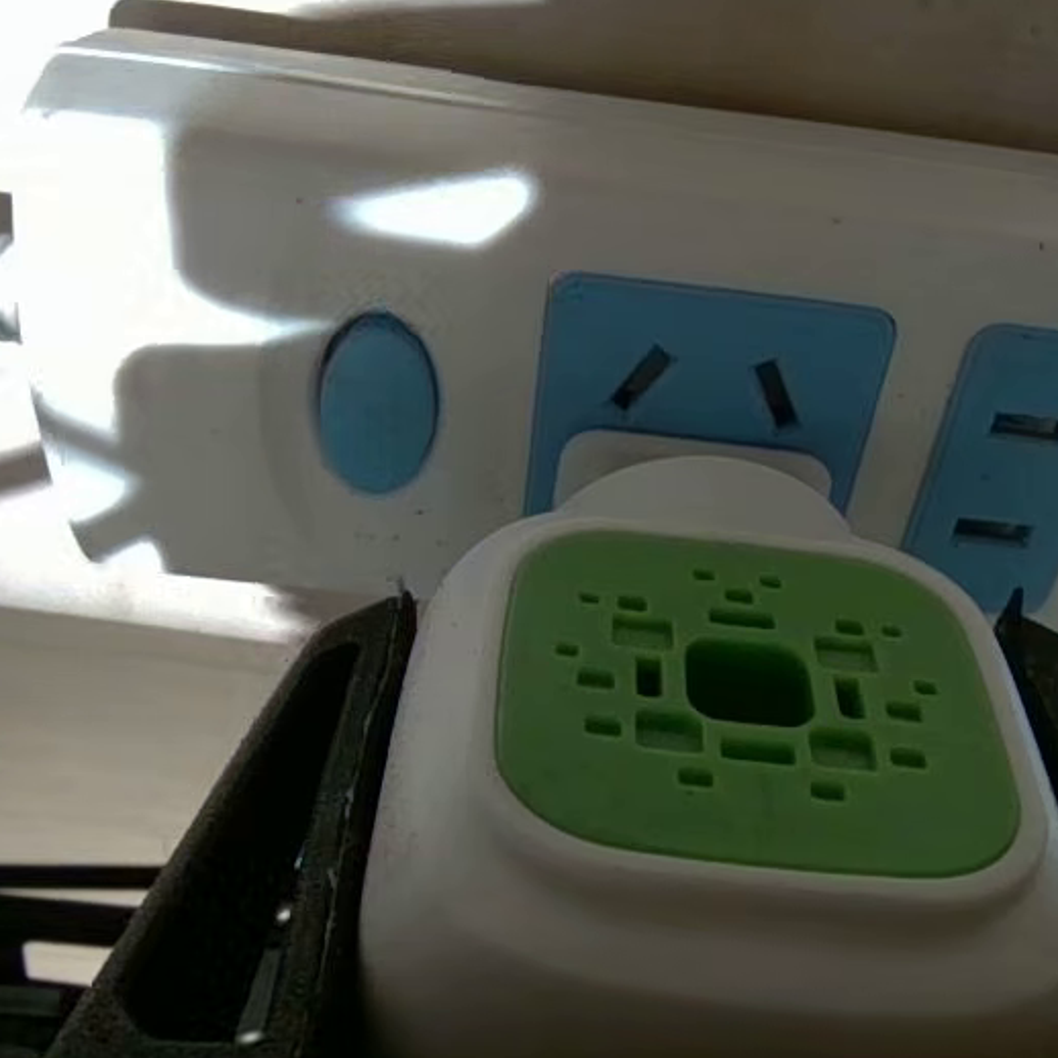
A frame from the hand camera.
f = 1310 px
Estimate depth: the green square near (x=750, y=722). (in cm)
around 9.5 cm

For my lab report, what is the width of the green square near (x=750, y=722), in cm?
around 3.4 cm

